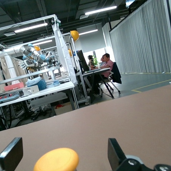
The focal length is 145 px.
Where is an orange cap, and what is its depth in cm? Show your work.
Pixel: (56, 162)
Edges: (35, 163), (78, 163)
Size in pixels = 78 - 35 = 43 px
Real size ≈ 3.6 cm
Distance from the camera = focal length · real size / size in pixels = 145 · 3.6 / 43 = 12.1 cm
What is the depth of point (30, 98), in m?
1.597
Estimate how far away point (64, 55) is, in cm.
220.1
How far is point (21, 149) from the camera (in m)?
0.148
